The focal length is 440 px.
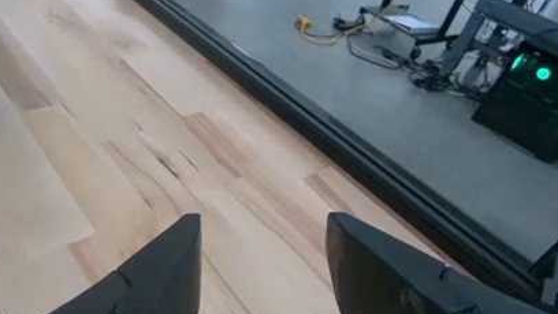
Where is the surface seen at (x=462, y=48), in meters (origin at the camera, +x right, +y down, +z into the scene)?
(1.121, -0.673, 2.892)

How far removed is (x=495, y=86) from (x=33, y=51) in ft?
8.54

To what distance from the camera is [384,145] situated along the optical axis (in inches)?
85.98

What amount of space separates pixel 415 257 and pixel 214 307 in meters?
0.21

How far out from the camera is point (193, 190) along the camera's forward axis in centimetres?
34.2

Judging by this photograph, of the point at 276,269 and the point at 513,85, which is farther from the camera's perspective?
the point at 513,85

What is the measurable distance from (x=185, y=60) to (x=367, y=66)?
2511mm

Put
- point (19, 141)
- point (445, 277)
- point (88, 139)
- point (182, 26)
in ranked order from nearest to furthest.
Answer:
point (445, 277), point (19, 141), point (88, 139), point (182, 26)

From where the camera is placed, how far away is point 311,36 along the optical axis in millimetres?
3015

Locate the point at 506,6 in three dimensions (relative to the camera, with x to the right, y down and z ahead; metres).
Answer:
(1.234, -0.830, 2.588)

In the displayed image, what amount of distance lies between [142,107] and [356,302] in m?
0.36

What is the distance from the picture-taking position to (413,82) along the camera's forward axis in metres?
2.86

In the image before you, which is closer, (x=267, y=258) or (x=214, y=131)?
(x=267, y=258)

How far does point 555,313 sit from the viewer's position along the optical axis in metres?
0.33

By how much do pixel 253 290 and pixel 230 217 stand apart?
0.206 ft

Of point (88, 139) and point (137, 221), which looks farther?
point (88, 139)

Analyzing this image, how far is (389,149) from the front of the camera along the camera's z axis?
85.08 inches

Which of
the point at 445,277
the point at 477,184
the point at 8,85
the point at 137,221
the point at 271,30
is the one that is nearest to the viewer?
the point at 445,277

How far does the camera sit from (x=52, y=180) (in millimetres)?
305

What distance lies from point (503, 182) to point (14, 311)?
231.2 cm

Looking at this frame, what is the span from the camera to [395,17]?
133.14 inches

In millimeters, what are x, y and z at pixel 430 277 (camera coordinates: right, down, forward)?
(23, 19, 74)

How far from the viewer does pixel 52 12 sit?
502 millimetres
